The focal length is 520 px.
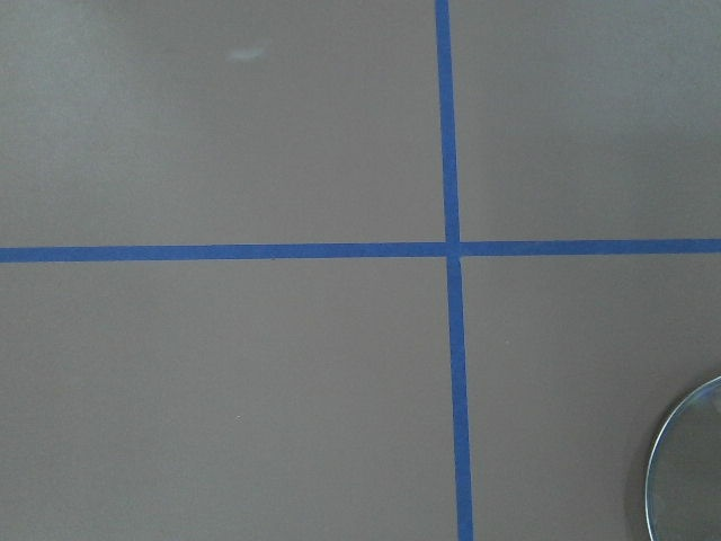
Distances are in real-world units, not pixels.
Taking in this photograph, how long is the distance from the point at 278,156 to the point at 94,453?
23.0 centimetres

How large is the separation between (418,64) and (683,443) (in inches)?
12.42

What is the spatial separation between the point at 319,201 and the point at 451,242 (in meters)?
0.095

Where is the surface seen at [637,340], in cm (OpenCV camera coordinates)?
(18.8, 4.6, 35.5)

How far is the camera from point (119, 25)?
14.64 inches

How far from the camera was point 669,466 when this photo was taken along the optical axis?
13.52 inches

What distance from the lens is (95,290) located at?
0.349m

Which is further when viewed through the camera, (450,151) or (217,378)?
(450,151)

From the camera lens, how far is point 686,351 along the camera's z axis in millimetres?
355

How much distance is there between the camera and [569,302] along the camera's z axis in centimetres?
35.7

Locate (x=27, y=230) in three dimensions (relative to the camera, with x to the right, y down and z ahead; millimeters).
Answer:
(-225, -29, 352)

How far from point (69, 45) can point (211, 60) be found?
10.1 cm

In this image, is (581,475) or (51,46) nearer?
(581,475)

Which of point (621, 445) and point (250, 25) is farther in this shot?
point (250, 25)

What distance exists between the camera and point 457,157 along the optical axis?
14.44 inches

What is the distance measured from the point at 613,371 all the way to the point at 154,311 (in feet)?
1.017

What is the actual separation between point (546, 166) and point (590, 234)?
2.24 inches

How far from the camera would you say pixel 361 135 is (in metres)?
0.367

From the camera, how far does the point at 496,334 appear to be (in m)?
0.353

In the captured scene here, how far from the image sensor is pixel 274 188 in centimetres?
36.1

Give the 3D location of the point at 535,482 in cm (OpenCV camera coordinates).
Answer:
(11.5, 13.8, 34.2)
